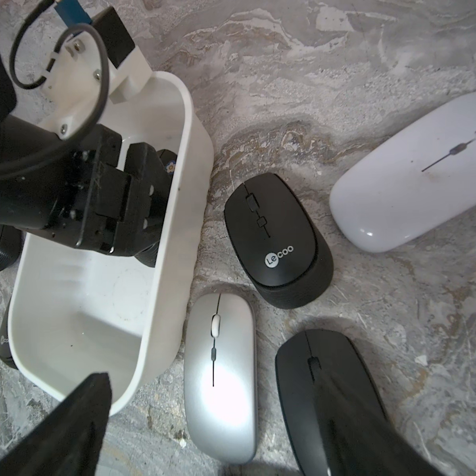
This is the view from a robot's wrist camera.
lateral/vertical alignment correction for the black mouse seen at x=281, y=246
Tell me briefly.
1.7 inches right and 0.0 inches up in the gripper frame.
Along the tool's pointing axis, how far past the tip is the black mouse seen at x=281, y=246? Tell me briefly.
Estimated 3.8 inches.
